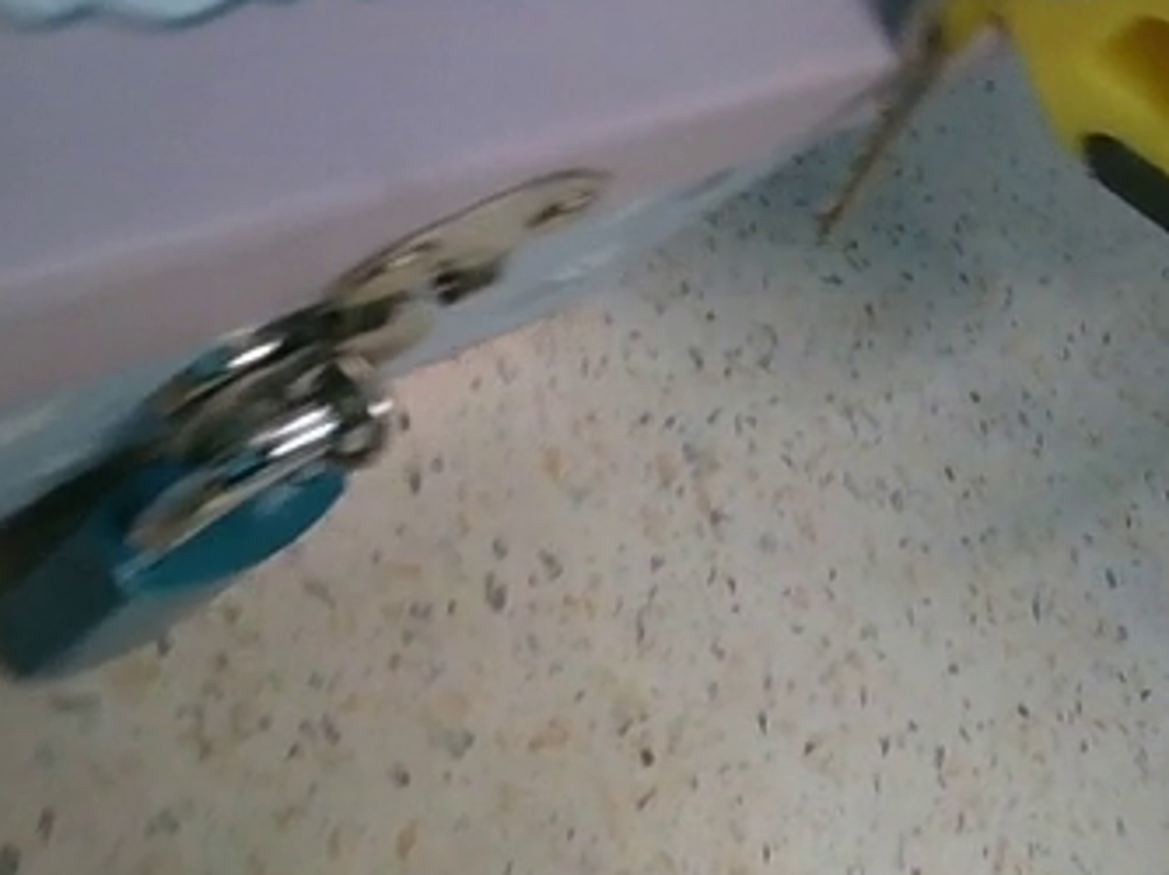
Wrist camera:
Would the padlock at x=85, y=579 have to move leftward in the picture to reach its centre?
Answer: no
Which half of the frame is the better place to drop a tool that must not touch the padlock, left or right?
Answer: right
